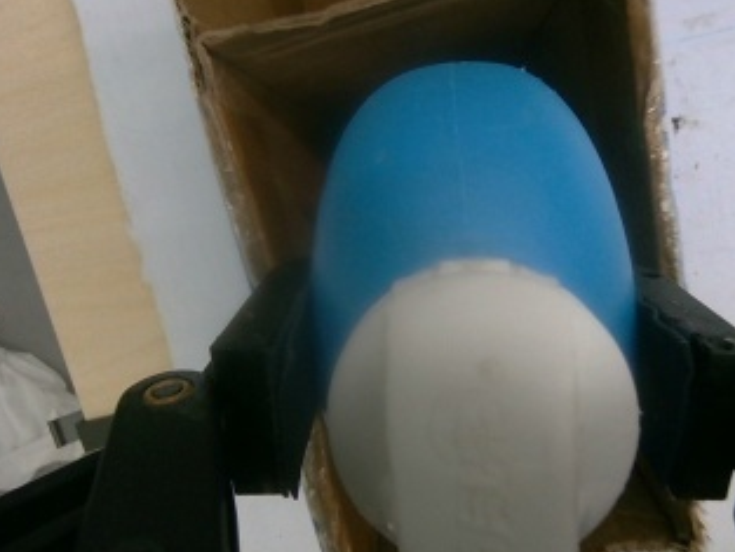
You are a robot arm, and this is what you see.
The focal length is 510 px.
### Along the camera's viewing axis, how much farther is the spot at (x=153, y=57) than the spot at (x=259, y=200)? Use a full sentence.
Taking the spot at (x=259, y=200) as the reference, the spot at (x=153, y=57) is farther away by 165 mm.

### Can you tell me which is farther away, the spot at (x=29, y=463) or the white cap @ (x=487, y=407)? Use a full sentence.
Depth comparison of the spot at (x=29, y=463) and the white cap @ (x=487, y=407): the farther is the spot at (x=29, y=463).

### The spot at (x=297, y=120) and the spot at (x=675, y=473): which of them is farther from the lens? Use a full sentence.
Between the spot at (x=297, y=120) and the spot at (x=675, y=473), the object deeper in the scene is the spot at (x=297, y=120).

### Please report the distance between the lens and the spot at (x=19, y=386). Use a full sentence.
As far as I can tell, the spot at (x=19, y=386) is 1084 mm from the camera.

### Tell me the distance between the camera and the spot at (x=315, y=45). Use a full sentence.
Relative to the camera, the spot at (x=315, y=45) sits at a depth of 131 mm.

### Give an estimate of the distance between the white cap @ (x=487, y=407) and the spot at (x=19, y=386). Use a full sentence.
In the real scene, the white cap @ (x=487, y=407) and the spot at (x=19, y=386) are separated by 1267 mm, point to point.

